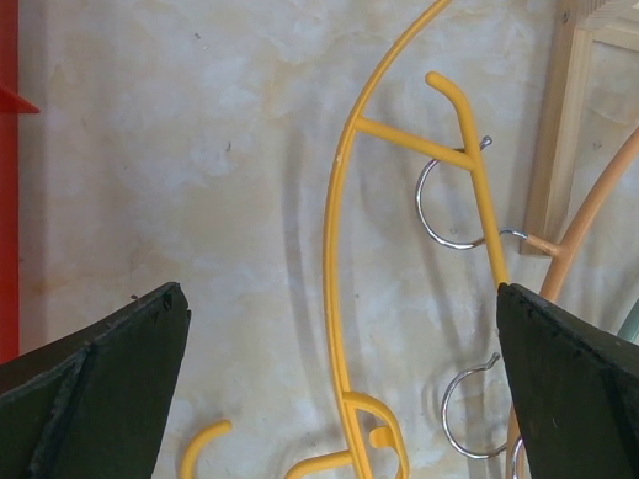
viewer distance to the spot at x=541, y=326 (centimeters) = 11.5
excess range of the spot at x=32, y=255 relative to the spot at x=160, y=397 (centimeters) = 13.8
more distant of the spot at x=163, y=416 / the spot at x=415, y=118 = spot at x=415, y=118
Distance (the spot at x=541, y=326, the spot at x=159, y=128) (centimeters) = 22.1
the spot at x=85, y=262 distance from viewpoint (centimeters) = 27.1
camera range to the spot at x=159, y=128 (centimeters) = 27.6
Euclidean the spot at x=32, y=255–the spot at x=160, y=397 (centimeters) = 17.6
